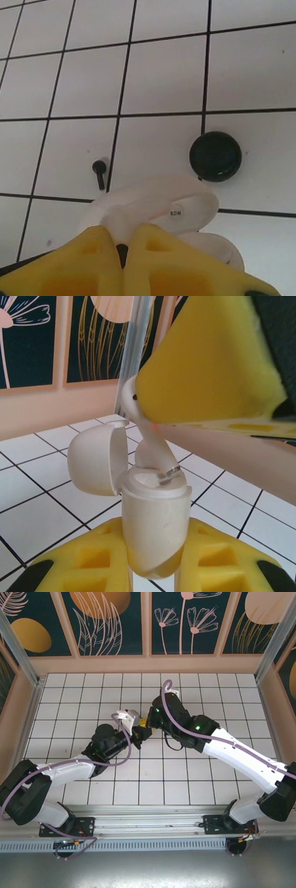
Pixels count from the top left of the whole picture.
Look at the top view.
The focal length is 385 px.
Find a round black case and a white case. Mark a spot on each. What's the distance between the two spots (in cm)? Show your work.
Round black case: pixel (220, 156), depth: about 36.0 cm
White case: pixel (182, 208), depth: about 12.4 cm
Difference in the image plane: about 7.8 cm
Depth difference = 36.0 - 12.4 = 23.6 cm
Distance = sqrt(difference in the image plane^2 + depth difference^2) = sqrt(7.8^2 + 23.6^2) = 24.9 cm
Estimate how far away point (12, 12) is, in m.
0.616
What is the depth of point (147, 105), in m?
0.439
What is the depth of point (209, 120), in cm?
39.9
